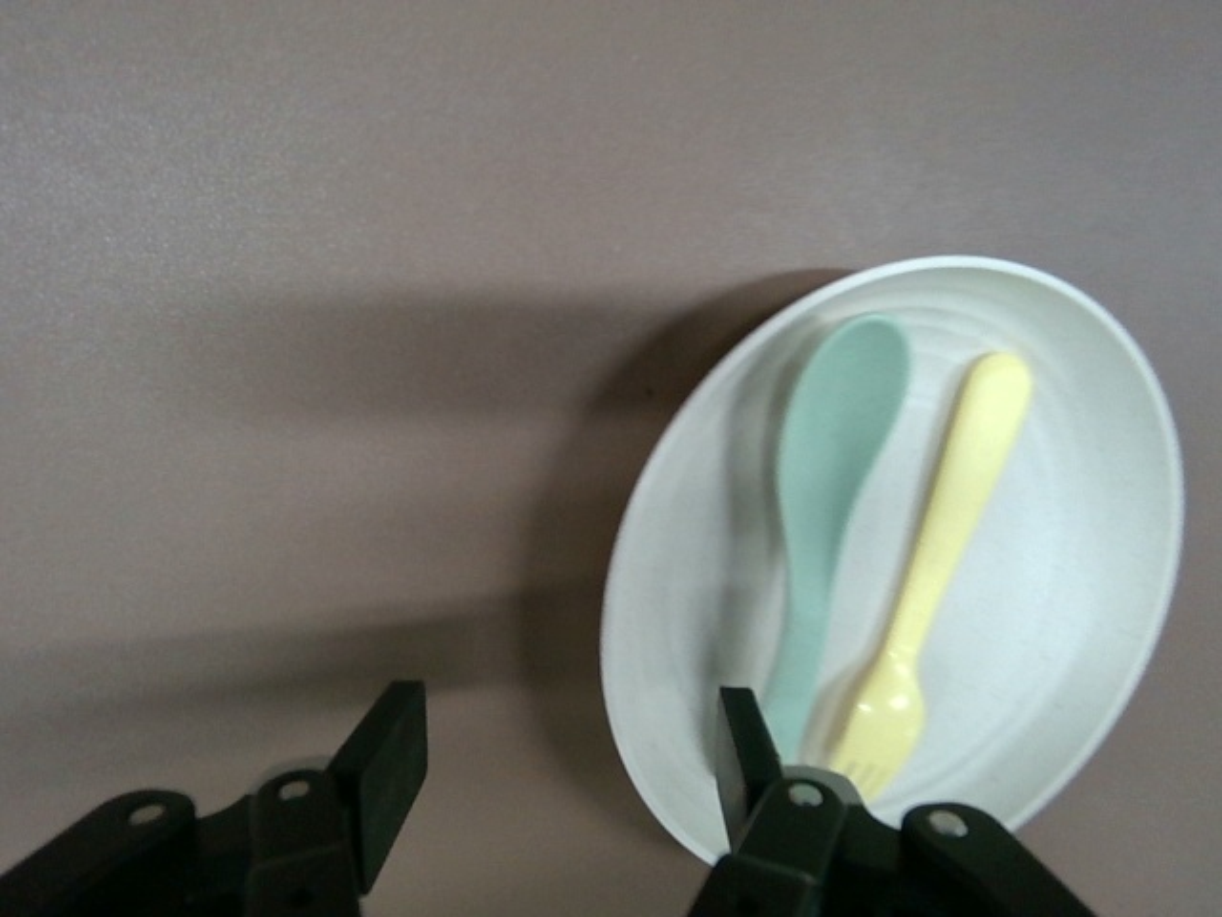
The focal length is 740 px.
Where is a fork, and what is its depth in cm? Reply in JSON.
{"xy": [884, 721], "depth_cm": 24.1}
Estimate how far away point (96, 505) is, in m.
0.170
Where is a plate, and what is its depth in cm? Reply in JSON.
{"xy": [1054, 610], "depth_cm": 26.4}
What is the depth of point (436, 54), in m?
0.171
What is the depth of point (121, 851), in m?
0.097
